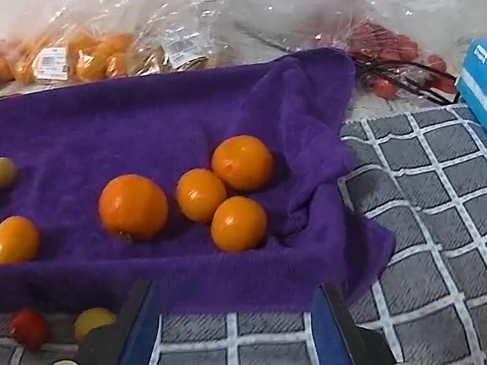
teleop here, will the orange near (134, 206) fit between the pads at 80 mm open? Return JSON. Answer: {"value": true}
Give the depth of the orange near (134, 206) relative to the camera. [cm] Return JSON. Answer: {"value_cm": 24.0}
